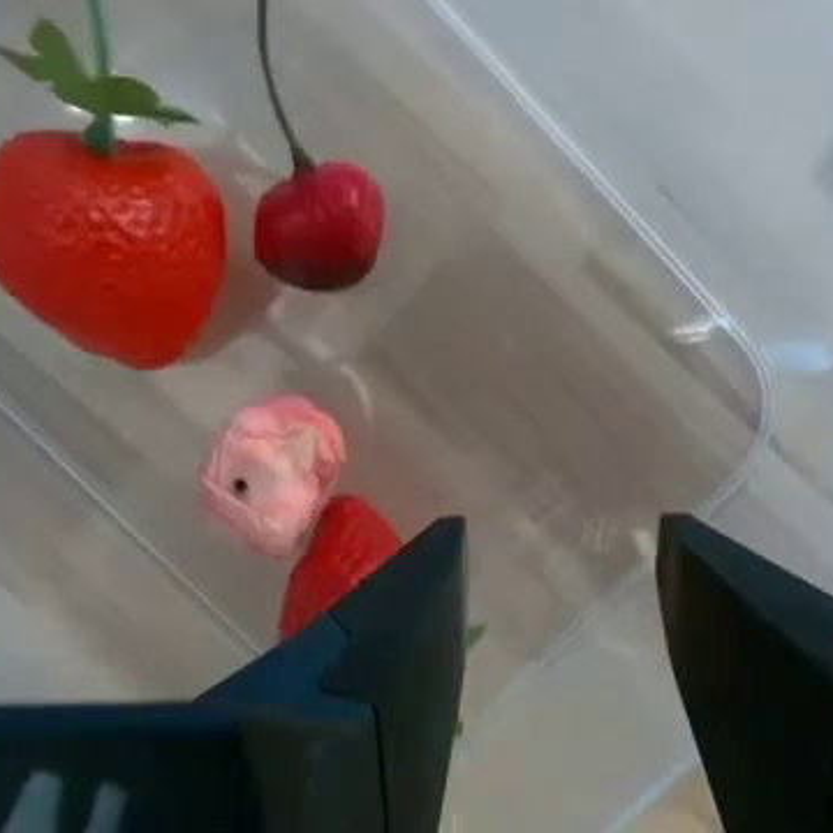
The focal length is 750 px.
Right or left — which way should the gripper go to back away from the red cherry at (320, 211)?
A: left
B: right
B
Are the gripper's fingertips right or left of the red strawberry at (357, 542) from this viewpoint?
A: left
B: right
B
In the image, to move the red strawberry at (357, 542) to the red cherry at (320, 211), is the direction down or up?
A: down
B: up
B
